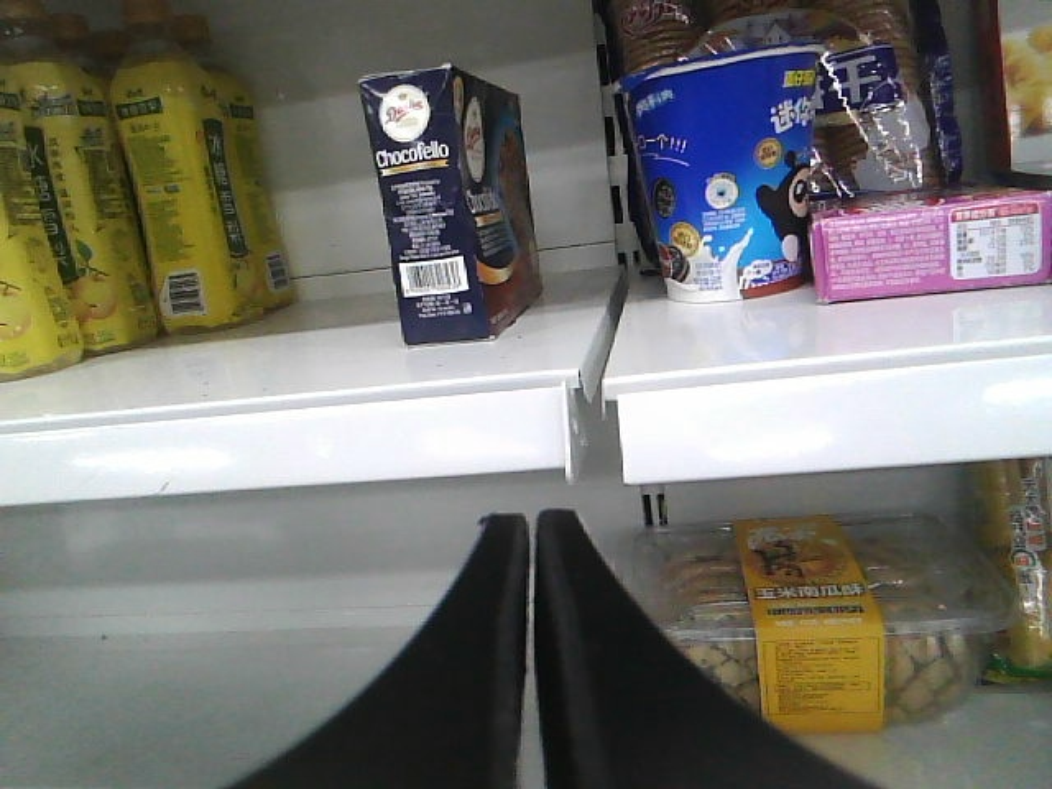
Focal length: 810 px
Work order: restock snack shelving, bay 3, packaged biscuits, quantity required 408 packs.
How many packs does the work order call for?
408 packs

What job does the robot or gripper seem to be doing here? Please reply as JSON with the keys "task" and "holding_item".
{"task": "picking or placing goods on store-style shelves", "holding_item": false}

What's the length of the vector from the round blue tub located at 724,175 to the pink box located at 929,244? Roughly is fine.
9 cm

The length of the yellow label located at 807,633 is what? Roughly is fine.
15 cm

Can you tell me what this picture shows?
It shows white shelves stocked with drinks and packaged snacks, with a dark gripper reaching in from the bottom of the view.

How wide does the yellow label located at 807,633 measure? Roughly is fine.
7 cm

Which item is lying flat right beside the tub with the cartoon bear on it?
A pink box

